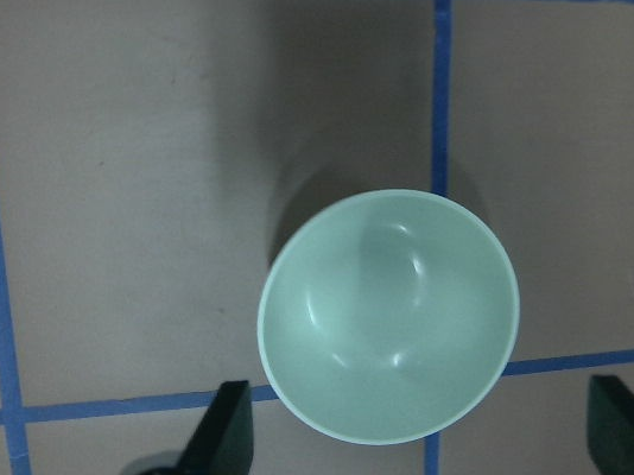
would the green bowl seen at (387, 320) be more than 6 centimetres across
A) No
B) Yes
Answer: B
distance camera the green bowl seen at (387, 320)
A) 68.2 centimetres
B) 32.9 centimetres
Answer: B
